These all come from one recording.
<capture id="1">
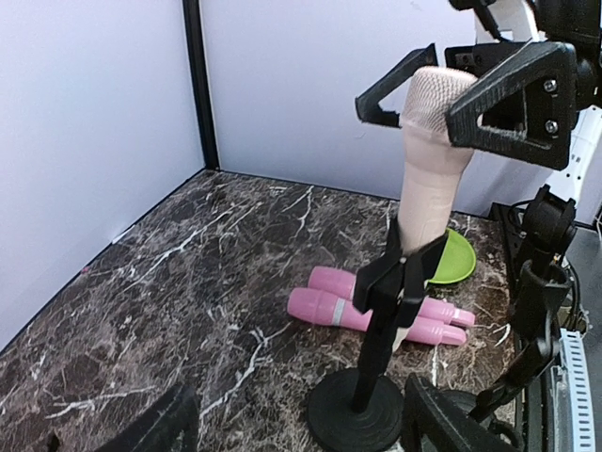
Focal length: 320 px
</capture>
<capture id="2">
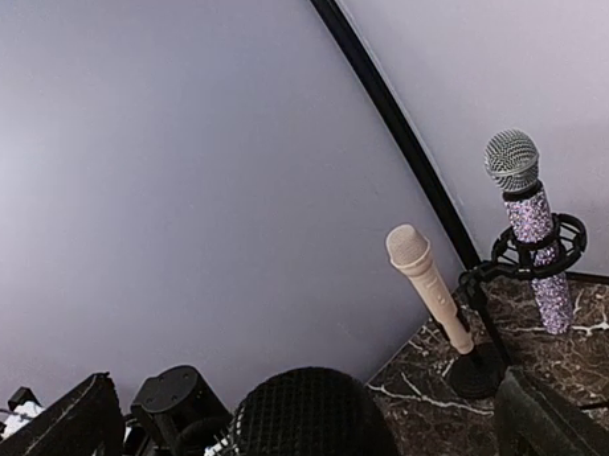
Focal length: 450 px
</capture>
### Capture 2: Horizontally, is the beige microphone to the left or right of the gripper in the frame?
right

